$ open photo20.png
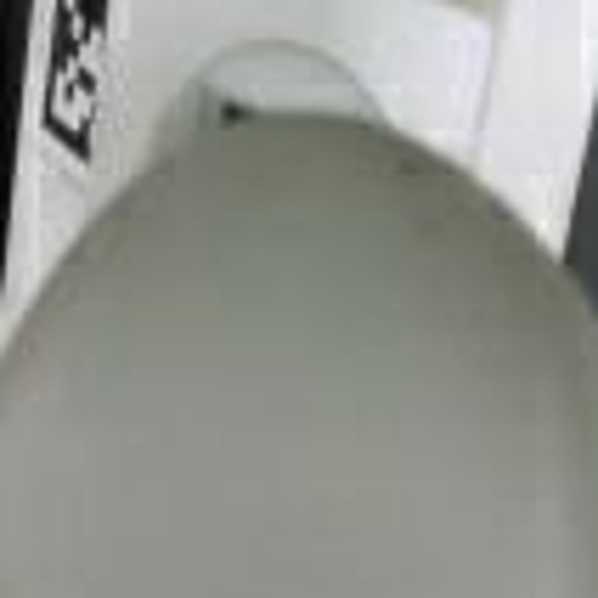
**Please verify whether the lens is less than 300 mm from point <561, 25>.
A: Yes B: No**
A

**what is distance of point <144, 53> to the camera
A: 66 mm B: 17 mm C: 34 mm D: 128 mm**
D

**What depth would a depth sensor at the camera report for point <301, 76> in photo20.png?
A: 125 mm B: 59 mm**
A

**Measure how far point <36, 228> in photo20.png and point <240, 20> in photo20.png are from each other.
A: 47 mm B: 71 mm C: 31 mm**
B

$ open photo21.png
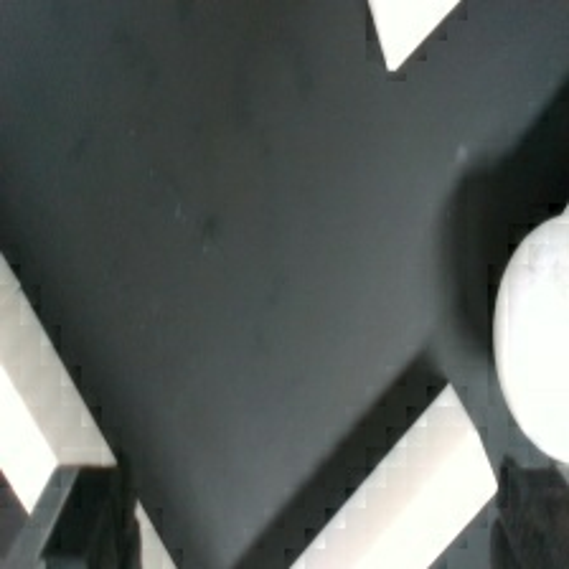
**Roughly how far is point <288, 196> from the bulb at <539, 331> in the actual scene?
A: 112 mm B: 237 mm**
A

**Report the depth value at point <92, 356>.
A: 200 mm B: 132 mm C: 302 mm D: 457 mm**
A

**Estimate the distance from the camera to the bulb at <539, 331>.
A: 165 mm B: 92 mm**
A

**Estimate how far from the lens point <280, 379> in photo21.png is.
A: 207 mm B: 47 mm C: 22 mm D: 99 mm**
A

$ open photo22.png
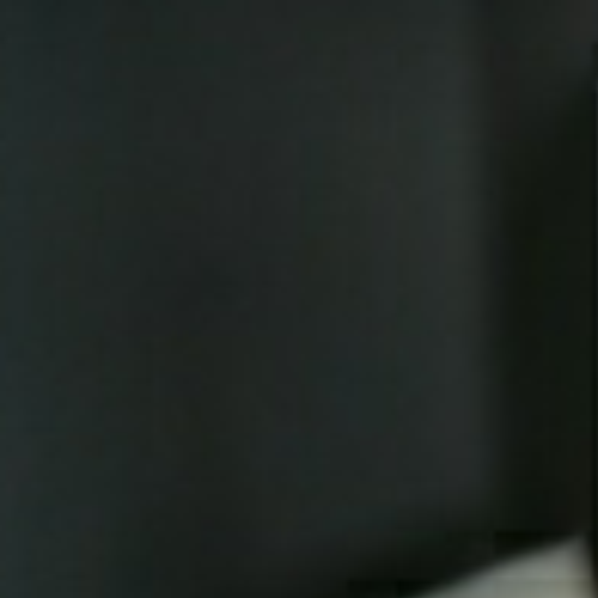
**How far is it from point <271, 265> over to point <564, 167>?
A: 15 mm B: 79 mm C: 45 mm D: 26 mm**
C

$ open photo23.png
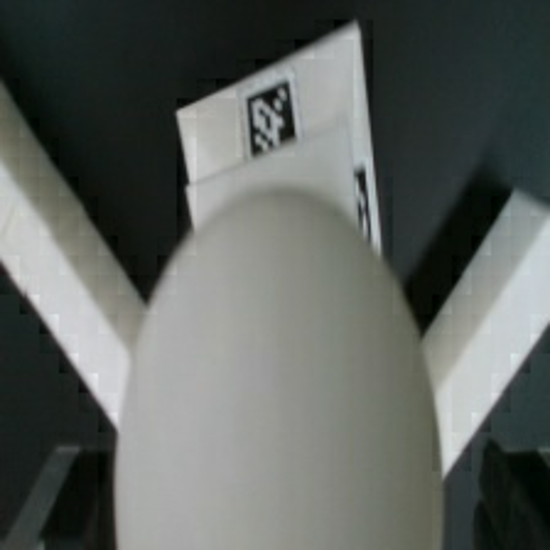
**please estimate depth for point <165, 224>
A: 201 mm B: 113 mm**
A

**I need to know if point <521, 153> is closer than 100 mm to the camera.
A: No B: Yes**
A

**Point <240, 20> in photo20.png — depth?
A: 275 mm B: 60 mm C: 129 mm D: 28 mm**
C

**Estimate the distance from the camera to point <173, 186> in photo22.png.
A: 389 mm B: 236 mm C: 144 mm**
C

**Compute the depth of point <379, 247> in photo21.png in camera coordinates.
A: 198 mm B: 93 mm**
A

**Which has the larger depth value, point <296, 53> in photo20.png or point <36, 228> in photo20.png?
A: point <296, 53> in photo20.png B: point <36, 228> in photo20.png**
B

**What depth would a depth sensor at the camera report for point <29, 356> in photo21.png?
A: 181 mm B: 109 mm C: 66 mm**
A

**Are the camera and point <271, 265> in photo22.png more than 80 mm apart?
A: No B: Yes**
B

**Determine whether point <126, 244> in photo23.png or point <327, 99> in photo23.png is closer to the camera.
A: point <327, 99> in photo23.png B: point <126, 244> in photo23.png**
A

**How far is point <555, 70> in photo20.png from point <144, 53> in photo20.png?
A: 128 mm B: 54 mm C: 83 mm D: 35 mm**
C

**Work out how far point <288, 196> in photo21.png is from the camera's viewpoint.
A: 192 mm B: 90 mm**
A

